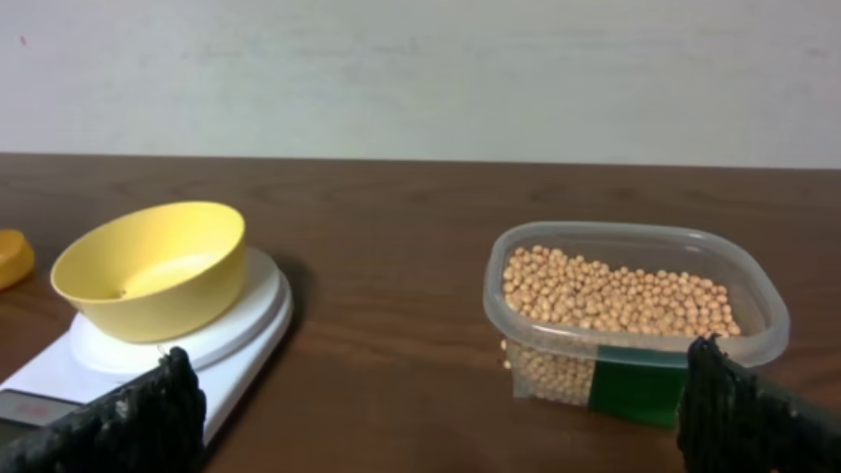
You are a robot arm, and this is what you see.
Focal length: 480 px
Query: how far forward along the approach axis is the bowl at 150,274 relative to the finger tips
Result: Close to 23.6 cm.
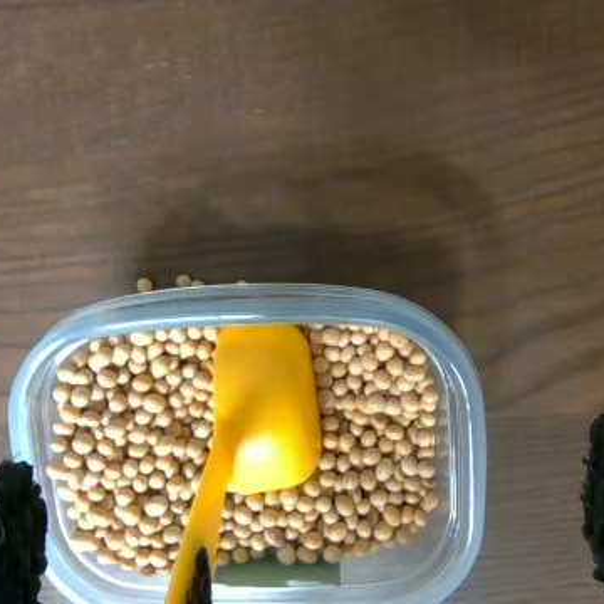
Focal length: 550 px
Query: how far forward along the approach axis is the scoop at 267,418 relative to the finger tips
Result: Close to 7.5 cm.
